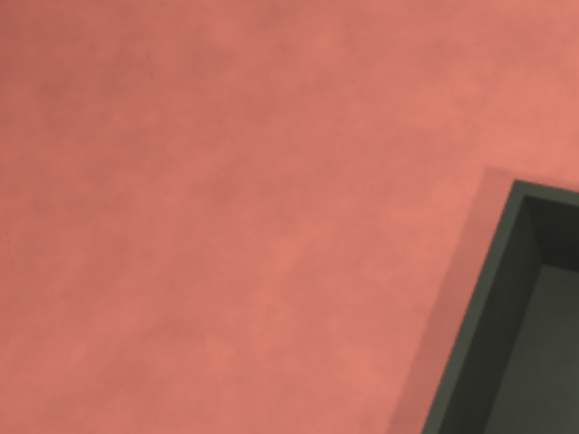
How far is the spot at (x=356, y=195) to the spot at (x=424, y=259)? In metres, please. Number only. 0.1
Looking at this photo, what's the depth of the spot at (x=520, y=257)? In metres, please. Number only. 1.3
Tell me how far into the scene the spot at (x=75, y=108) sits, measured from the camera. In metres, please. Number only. 1.6
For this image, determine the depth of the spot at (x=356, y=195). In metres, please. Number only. 1.5
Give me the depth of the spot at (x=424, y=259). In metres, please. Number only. 1.4
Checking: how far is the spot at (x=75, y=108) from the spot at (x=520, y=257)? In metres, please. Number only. 0.5
